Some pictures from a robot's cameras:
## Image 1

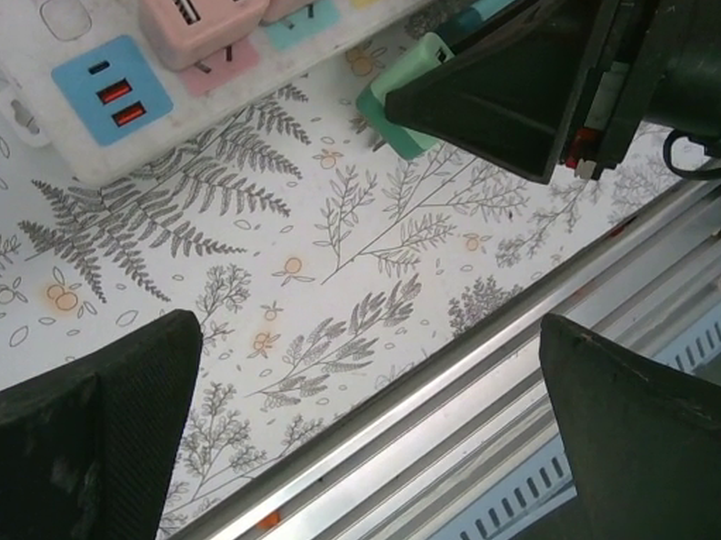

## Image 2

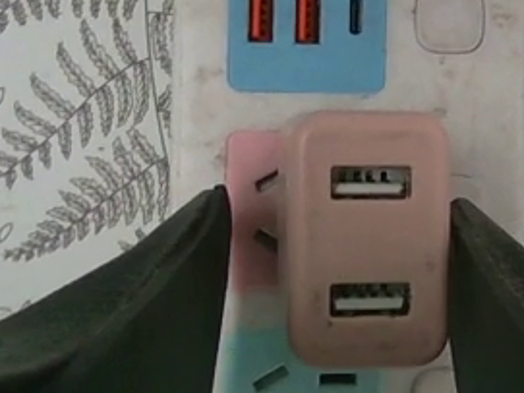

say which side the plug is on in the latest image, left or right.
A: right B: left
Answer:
A
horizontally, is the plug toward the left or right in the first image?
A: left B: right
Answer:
A
